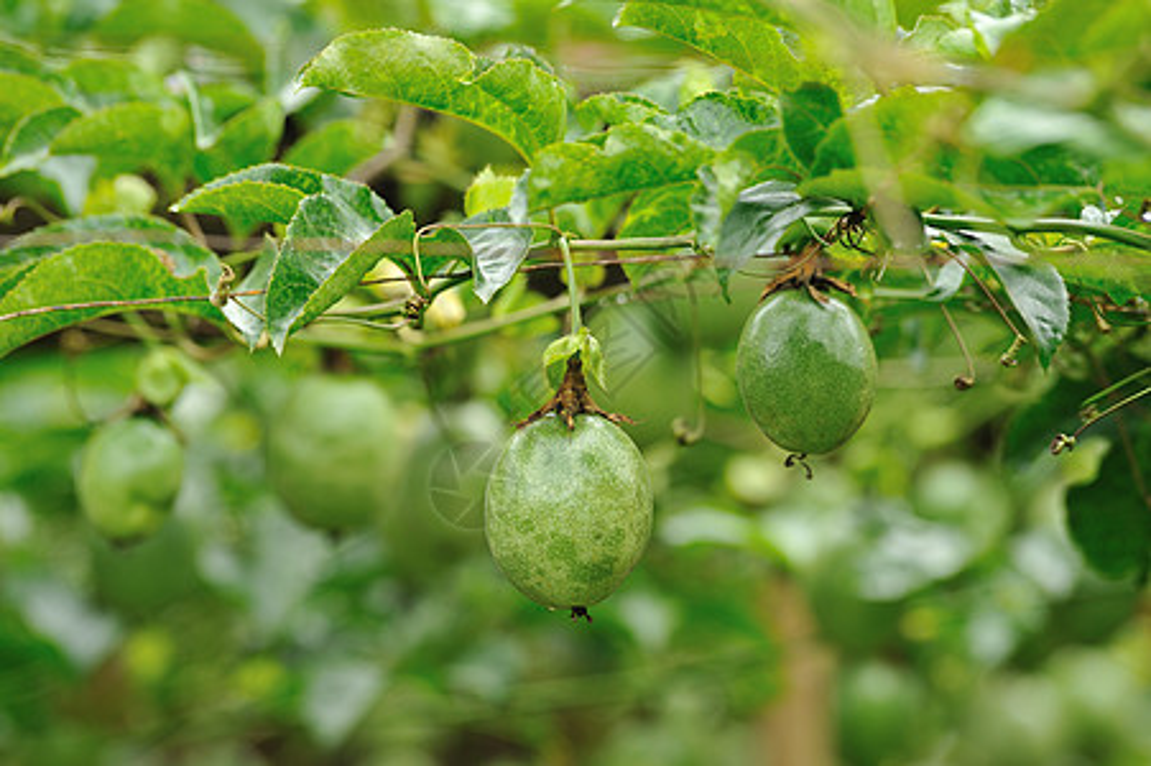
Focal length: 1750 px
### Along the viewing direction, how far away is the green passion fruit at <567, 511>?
57.4 cm.

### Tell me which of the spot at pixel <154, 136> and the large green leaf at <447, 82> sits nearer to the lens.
The large green leaf at <447, 82>.

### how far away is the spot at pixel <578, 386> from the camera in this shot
59.8 cm.

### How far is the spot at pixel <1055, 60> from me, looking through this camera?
49.4 cm.

